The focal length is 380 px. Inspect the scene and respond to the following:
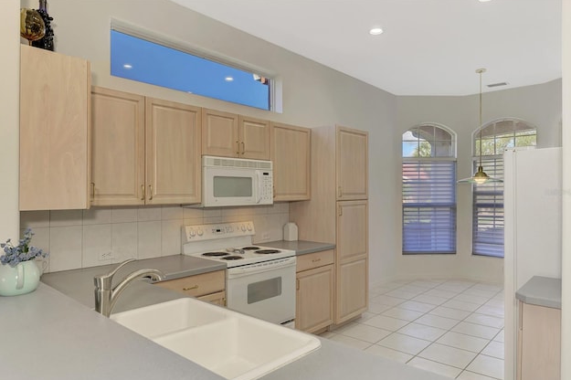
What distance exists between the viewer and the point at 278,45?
13.7 ft

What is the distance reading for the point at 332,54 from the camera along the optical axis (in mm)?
4450

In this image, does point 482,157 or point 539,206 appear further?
point 482,157

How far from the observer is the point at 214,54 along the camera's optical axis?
3.62 m

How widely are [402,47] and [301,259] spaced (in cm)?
263

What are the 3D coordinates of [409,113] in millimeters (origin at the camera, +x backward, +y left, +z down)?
(-6392, -2085, -1280)

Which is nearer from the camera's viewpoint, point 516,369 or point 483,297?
point 516,369

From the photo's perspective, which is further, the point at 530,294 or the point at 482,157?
the point at 482,157

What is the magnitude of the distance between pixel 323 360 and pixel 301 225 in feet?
9.99

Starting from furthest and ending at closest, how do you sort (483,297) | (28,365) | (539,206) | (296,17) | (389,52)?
(483,297) → (389,52) → (296,17) → (539,206) → (28,365)

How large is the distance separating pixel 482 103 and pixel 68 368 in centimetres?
675

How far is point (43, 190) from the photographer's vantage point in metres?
2.05

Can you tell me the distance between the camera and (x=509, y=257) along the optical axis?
8.16 feet

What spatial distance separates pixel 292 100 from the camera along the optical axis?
14.2 ft

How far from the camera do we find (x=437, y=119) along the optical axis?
6.42 metres

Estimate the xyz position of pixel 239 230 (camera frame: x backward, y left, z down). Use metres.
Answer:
(-3.69, 0.44, 0.39)

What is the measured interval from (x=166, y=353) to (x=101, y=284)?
0.59 metres

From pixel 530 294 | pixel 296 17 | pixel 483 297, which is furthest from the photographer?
pixel 483 297

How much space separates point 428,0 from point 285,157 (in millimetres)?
1849

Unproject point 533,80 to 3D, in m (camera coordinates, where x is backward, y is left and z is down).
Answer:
(-5.52, -3.59, -1.58)

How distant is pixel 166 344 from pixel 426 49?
4207 millimetres

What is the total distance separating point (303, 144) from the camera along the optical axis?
13.1 feet

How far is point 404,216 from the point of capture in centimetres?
641
